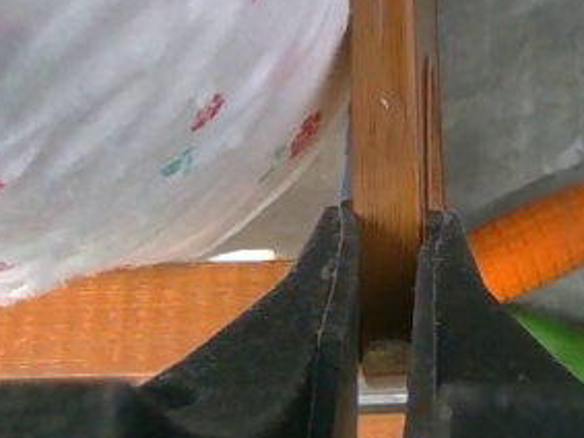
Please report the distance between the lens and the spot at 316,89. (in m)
It's about 0.135 m away.

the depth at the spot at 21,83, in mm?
The camera is 90 mm from the spot at 21,83.

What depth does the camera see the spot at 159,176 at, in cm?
About 12.4 cm from the camera.

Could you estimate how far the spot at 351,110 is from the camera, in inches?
Looks like 5.4 in.

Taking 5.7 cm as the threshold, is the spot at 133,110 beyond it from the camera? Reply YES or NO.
YES

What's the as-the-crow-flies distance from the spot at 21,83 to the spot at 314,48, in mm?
Looks like 48 mm.

